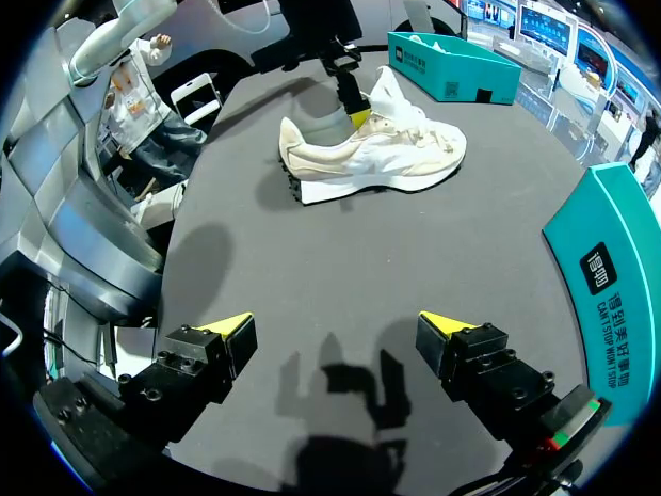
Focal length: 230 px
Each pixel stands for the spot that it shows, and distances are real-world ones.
The distance from the point at (428, 306) to the point at (270, 373) is 190 millimetres.
The distance from the camera to the point at (292, 283) minus the distance to the point at (405, 326) comes out to 45 millimetres.
In this image, the depth of the point at (324, 346) is roughly 227 millimetres.
The distance from the camera to the point at (431, 354) comes out to 92 millimetres.
From where the picture was taken, the point at (430, 173) is about 290 millimetres away.
The camera is separated from the point at (270, 373) by 218 millimetres.
Looking through the camera, the point at (428, 306) is about 228 millimetres away.
